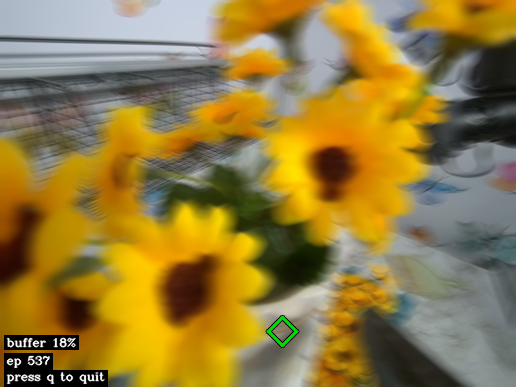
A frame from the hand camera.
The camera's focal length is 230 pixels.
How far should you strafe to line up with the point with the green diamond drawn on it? 18 millimeters to the right
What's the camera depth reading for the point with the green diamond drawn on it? Around 98 millimeters
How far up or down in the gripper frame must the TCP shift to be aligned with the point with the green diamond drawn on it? 9 millimeters down
